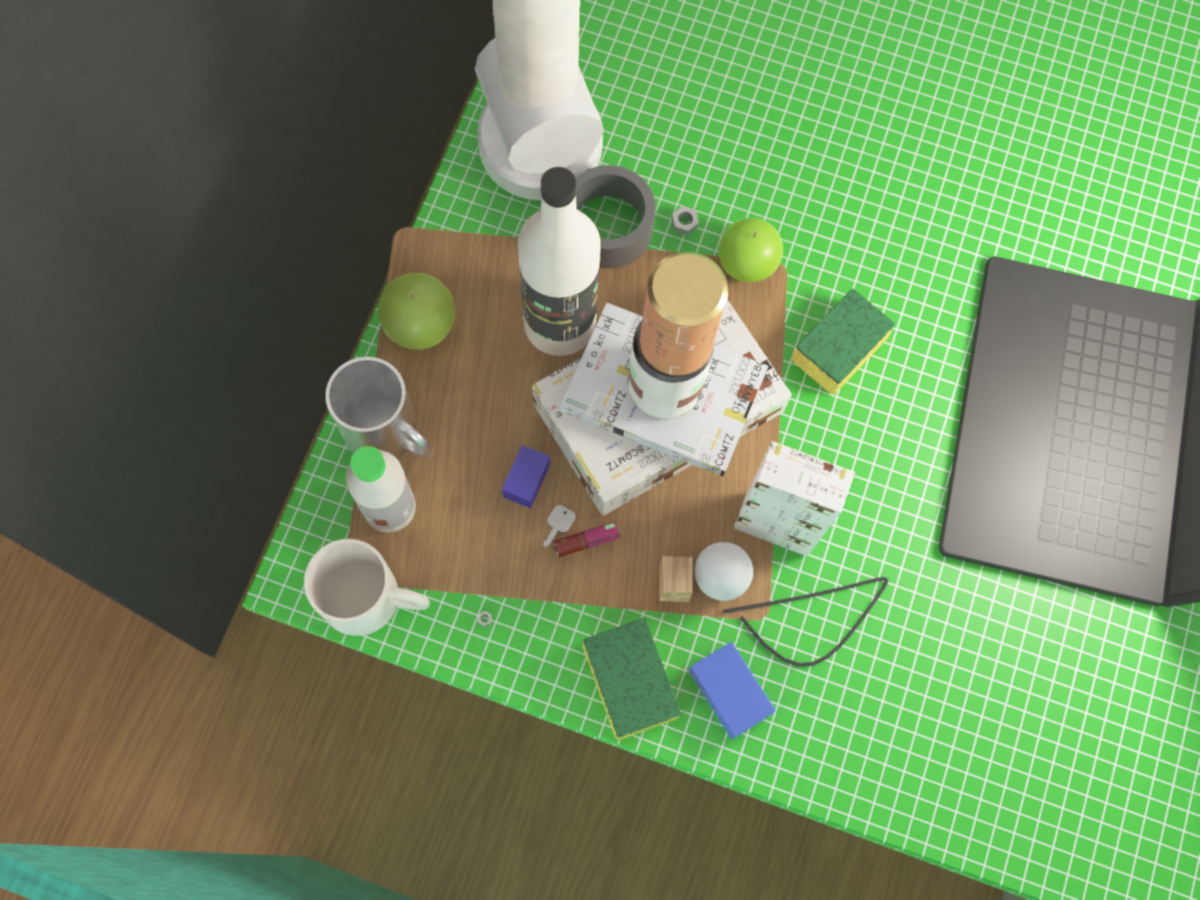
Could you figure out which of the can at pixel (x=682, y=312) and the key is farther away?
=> key
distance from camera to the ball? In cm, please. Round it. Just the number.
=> 127
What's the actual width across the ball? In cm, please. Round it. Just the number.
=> 5
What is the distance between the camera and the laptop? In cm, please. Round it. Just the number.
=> 137
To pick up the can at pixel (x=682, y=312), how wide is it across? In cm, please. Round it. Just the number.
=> 6
